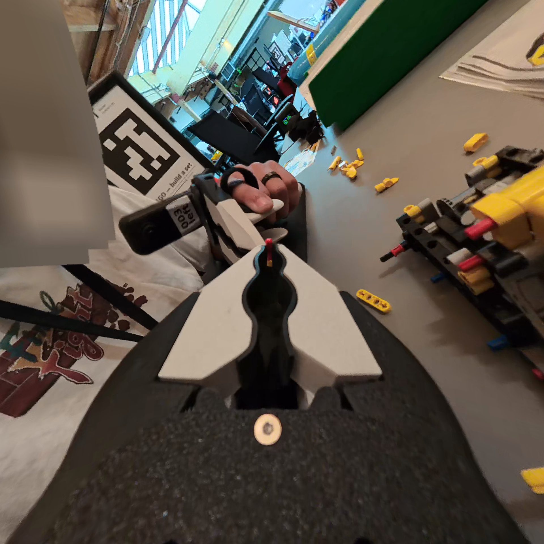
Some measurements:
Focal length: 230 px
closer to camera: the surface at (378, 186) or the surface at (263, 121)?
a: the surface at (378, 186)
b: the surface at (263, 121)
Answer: a
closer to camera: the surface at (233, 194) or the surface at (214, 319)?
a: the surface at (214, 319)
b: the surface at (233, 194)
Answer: a
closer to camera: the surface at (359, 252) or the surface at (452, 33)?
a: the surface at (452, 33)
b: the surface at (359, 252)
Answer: b
